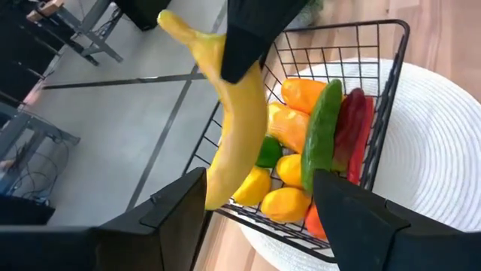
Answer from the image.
Query: Which side of the yellow banana seen at x=243, y=96, right or left in the image, would need padding to protect it from a sideways knock against the red chili seen at x=356, y=159?
Result: right
Query: Tap the red chili seen at x=356, y=159 on its right side, camera view. Does the red chili seen at x=356, y=159 end up farther or closer, relative to the yellow banana seen at x=243, y=96?
Result: closer
Query: In top-left-origin pixel coordinates, is the y of the red chili seen at x=356, y=159 minus the y of the yellow banana seen at x=243, y=96 negative or positive?
Result: positive
